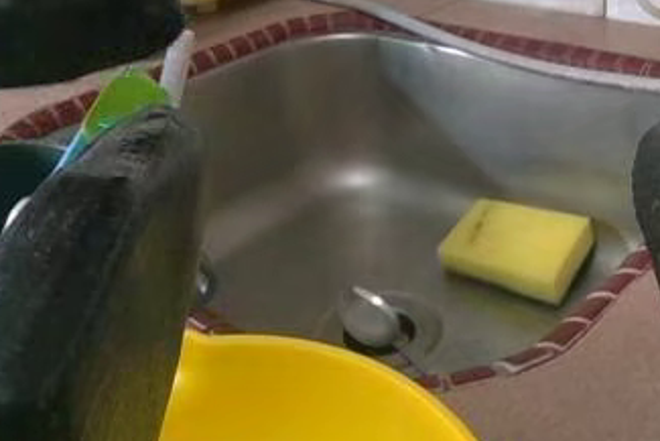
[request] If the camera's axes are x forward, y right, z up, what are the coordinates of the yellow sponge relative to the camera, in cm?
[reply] 58.0, 11.4, -10.5
